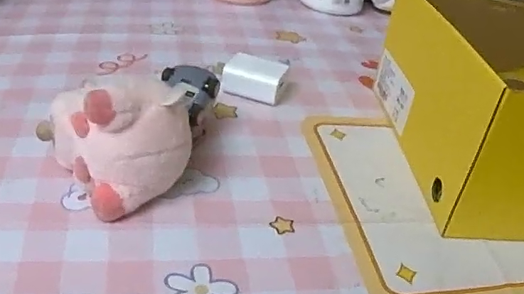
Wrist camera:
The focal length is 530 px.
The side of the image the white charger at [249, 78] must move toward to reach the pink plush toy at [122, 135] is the left.
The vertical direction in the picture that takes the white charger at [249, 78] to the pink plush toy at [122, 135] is down.
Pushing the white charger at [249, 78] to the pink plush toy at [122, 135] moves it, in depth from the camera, closer
